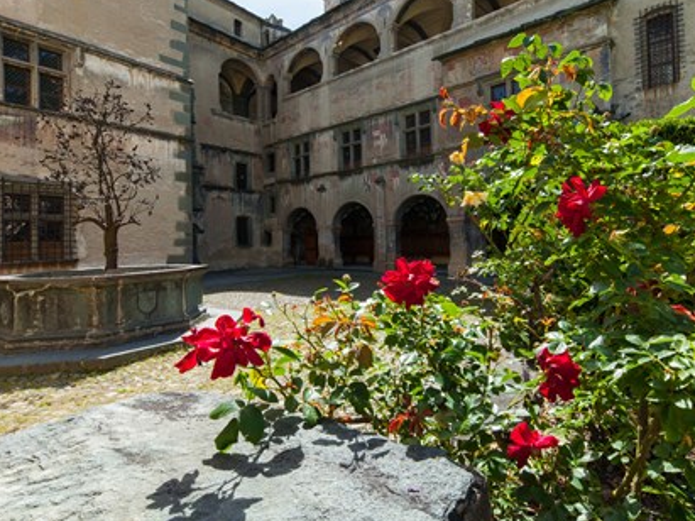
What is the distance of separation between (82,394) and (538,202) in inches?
169

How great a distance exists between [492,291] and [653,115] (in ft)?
34.9

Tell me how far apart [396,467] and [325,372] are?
562 millimetres

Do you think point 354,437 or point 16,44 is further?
point 16,44

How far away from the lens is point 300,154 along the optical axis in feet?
61.3

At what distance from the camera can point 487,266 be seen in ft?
8.67

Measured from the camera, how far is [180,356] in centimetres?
538

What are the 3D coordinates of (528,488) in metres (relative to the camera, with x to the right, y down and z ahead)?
(0.61, 0.77, 1.40)

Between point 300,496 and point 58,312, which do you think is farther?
point 58,312

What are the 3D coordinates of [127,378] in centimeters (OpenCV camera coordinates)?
(-229, 123, 454)

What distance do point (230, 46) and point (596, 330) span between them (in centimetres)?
2049

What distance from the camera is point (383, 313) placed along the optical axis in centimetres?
189

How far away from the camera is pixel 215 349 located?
1.53 meters

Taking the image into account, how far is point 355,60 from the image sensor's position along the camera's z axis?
21.0m

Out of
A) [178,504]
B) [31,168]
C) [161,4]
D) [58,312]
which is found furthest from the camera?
[161,4]

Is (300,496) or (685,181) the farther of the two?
(685,181)

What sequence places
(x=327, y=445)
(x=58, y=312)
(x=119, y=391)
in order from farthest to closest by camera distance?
1. (x=58, y=312)
2. (x=119, y=391)
3. (x=327, y=445)

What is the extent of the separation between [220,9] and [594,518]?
22936 millimetres

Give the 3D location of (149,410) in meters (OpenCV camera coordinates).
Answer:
(-0.90, 0.69, 1.98)

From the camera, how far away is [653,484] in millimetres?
1551

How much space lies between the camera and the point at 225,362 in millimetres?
1481

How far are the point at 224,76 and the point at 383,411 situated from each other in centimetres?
2101

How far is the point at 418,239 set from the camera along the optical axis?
16518mm
